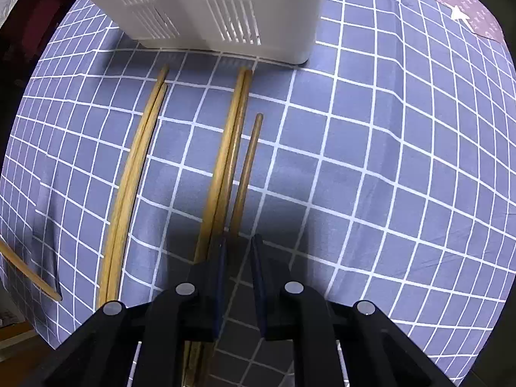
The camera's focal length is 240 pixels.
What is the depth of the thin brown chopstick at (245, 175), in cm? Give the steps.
Actual size ≈ 7.2 cm
Endpoints: (232, 235), (260, 113)
Size in pixels = sqrt((260 - 232)^2 + (235 - 113)^2) = 125 px
Depth = focal length * actual size / size in pixels = 240 * 7.2 / 125 = 13.8 cm
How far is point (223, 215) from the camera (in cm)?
13.3
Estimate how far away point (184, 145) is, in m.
0.142
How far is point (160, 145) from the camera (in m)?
0.146
